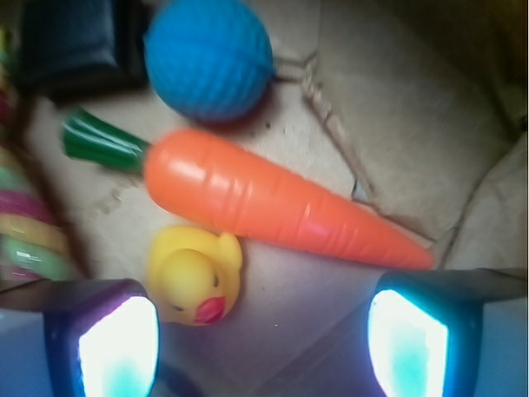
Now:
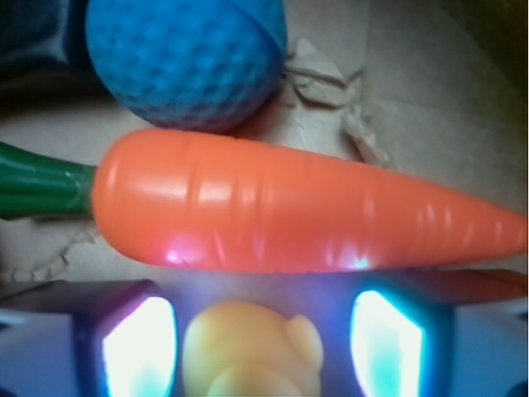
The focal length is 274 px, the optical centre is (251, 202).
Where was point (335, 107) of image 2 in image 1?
[297, 81]
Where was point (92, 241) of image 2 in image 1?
[136, 186]
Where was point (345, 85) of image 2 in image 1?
[303, 64]
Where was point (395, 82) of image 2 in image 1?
[340, 58]
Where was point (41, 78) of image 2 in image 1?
[97, 75]
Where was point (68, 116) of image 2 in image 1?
[112, 102]
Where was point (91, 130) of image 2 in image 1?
[130, 111]
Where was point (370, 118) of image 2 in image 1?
[321, 85]
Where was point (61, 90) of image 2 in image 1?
[108, 84]
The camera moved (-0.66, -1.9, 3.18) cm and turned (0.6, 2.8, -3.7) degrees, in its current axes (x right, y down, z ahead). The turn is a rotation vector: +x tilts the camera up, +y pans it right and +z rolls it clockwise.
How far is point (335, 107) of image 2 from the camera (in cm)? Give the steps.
In image 1: (297, 81)
Lens distortion: small
Corrected for the turn = (297, 81) rotated by (-0.6, -2.8, 3.7) degrees = (291, 88)
Parallax in x = 291 - 335 = -44 px
Pixels from centre = 291 - 251 = 40 px
Depth = (focal length · move right - pixels from centre · move ahead) / parallax = (274 · (-0.66) - 40 · 3.18) / (-44) = (-180.84 - 127.2) / (-44) = -308.04 / (-44) = 7.0 cm
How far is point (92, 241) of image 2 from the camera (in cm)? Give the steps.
In image 1: (136, 186)
Lens distortion: small
Corrected for the turn = (136, 186) rotated by (-0.6, -2.8, 3.7) degrees = (121, 181)
Parallax in y = 181 - 241 = -60 px
Pixels from centre = 181 - 202 = -21 px
Depth = (focal length · move down - pixels from centre · move ahead) / parallax = (274 · (-1.9) - (-21) · 3.18) / (-60) = (-520.6 - (-66.78)) / (-60) = -453.82 / (-60) = 7.6 cm
